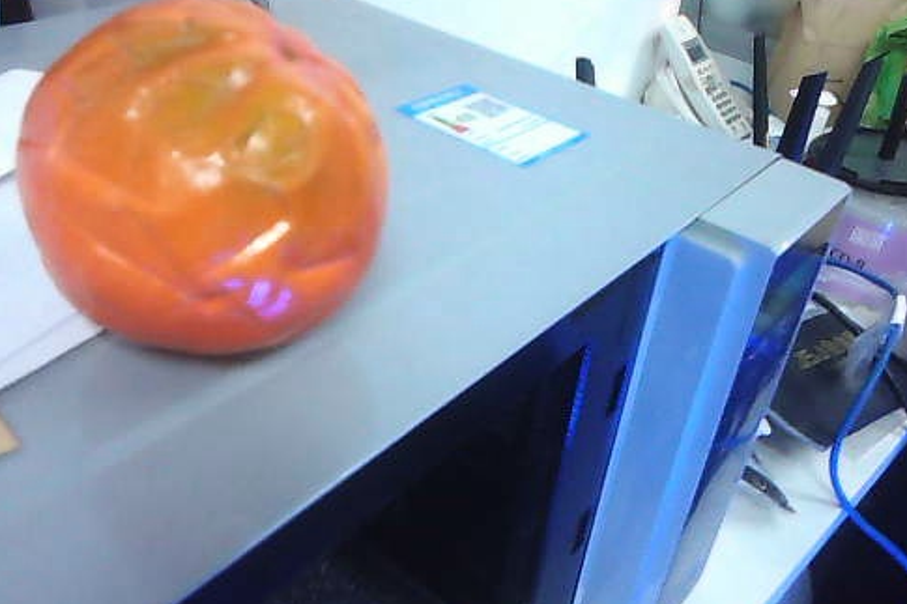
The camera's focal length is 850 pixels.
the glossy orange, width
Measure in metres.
About 0.073m
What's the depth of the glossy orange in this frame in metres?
About 0.160m
